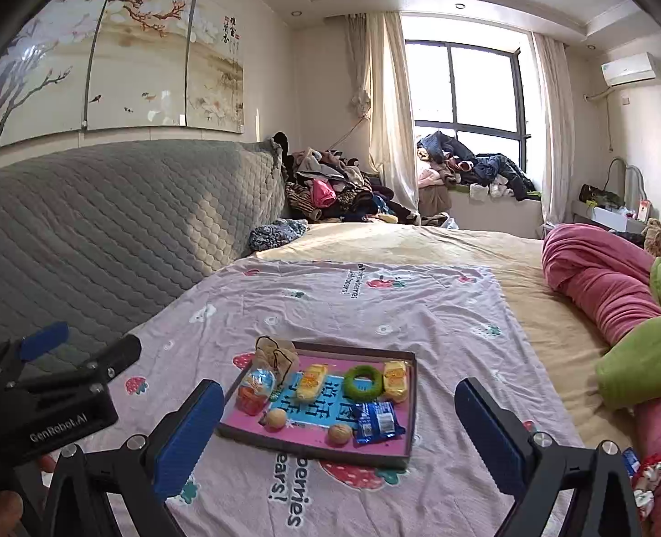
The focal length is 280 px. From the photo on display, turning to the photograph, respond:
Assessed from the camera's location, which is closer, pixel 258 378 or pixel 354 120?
pixel 258 378

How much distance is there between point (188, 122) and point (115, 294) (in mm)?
1007

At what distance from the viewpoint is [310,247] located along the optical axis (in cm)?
129.6

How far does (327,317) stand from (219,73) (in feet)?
5.440

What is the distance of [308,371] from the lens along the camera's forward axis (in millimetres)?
461

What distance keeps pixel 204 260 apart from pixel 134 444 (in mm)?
1108

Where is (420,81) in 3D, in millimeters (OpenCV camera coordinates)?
(1056, -2328, 2738)

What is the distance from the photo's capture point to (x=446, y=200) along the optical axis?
255.4cm

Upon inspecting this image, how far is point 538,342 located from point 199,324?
847mm

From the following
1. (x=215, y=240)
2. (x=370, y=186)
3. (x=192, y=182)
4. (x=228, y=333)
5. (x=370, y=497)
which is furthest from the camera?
(x=370, y=186)

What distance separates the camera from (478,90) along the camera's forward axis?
2588 millimetres

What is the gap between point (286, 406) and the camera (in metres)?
0.420

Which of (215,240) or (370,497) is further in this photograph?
(215,240)

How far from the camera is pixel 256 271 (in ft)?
3.230

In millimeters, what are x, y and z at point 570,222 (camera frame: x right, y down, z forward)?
(2571, -599, 2168)

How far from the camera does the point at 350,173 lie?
2113 mm

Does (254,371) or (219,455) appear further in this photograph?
(254,371)

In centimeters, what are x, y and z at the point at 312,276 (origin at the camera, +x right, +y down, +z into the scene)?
(-5.7, 2.6, 90.8)

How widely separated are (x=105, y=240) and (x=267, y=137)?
5.683 feet

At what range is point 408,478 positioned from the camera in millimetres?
276

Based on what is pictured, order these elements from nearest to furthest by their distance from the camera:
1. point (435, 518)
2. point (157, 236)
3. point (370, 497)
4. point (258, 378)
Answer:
point (435, 518) → point (370, 497) → point (258, 378) → point (157, 236)

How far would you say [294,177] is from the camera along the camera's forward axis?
197.8cm

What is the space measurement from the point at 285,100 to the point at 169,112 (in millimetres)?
1533
